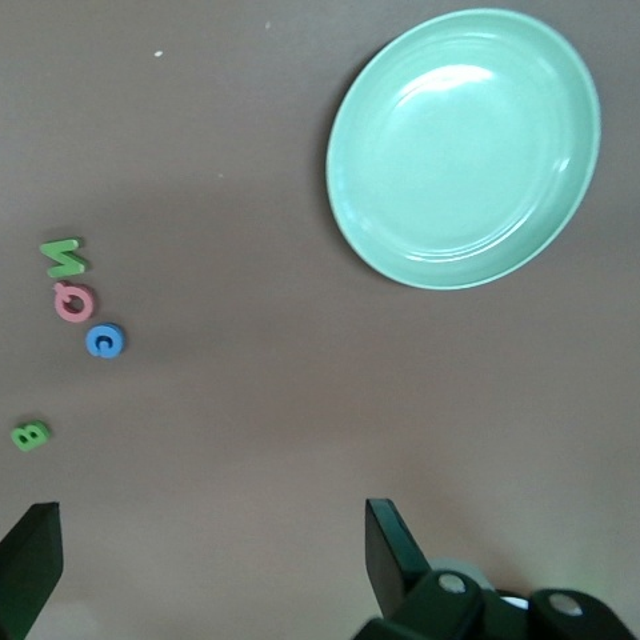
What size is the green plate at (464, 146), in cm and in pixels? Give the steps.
True size: about 19.4 cm
Edge pixels: (374, 59), (553, 238)
Apparent size = sqrt((553 - 374)^2 + (238 - 59)^2) = 253 px
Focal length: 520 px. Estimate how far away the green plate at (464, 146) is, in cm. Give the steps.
Depth = focal length * true size / apparent size = 520 * 19.4 / 253 = 39.9 cm
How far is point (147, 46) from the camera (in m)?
0.373
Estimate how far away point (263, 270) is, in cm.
43.4
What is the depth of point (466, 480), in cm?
51.3
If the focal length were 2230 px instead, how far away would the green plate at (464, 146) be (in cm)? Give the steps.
Depth = focal length * true size / apparent size = 2230 * 19.4 / 253 = 171.0 cm
